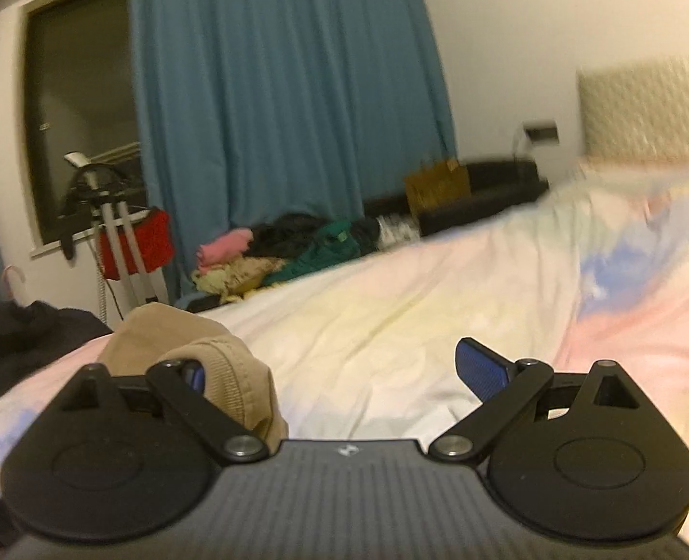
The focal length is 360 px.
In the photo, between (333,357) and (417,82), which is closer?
(333,357)

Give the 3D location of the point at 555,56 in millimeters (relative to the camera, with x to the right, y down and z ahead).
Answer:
(867, -901, 1058)

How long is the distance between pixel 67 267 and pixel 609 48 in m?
2.520

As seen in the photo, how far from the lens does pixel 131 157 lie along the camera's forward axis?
1.450 m

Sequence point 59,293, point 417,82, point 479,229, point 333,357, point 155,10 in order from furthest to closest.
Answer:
point 417,82 > point 59,293 > point 155,10 > point 479,229 > point 333,357

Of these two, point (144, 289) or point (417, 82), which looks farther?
point (417, 82)

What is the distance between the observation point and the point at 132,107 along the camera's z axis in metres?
1.390

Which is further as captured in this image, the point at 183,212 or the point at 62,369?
the point at 183,212

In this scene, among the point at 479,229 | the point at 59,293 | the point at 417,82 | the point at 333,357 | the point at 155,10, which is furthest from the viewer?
the point at 417,82

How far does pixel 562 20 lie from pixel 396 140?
3.501 ft

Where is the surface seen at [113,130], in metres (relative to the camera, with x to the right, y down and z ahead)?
(-1.154, -0.719, 1.386)

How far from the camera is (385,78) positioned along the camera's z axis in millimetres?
1666

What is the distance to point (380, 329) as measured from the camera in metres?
0.491

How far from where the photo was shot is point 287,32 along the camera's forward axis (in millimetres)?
1427

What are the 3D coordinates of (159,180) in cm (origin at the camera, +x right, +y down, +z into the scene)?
(-80.3, -41.8, 135.6)

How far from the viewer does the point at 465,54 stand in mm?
1524

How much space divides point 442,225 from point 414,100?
99.8cm

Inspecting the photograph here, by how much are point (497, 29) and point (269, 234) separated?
4.681 feet

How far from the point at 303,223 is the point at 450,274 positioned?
0.958 m

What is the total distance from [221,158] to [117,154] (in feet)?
1.905

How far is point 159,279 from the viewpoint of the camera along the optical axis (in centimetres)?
134.5

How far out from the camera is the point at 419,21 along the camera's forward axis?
5.368ft

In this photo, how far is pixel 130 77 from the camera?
4.407 ft
